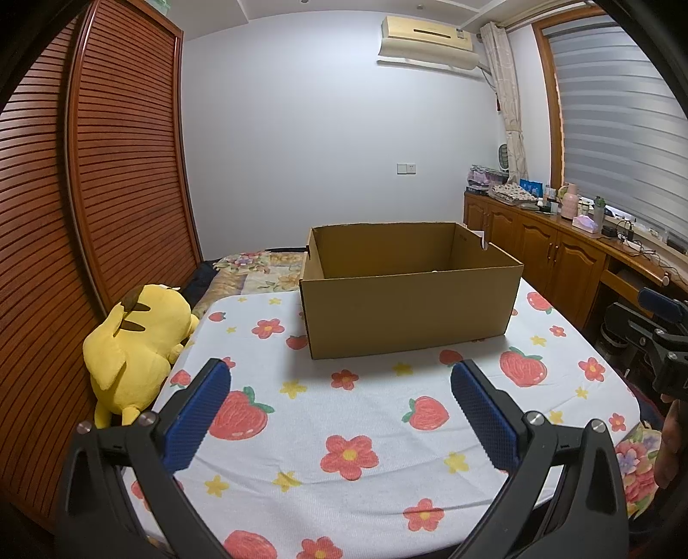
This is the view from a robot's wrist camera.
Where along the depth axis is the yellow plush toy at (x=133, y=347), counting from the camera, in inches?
19.1 in or so.

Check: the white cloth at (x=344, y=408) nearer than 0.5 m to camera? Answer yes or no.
Yes

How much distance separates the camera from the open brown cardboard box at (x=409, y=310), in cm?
About 32.0 cm from the camera.

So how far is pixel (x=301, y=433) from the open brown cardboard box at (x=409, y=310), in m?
Somewhere around 0.192 m.

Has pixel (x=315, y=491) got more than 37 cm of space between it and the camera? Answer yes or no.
No

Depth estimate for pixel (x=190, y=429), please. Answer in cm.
Estimated at 6.9 cm.

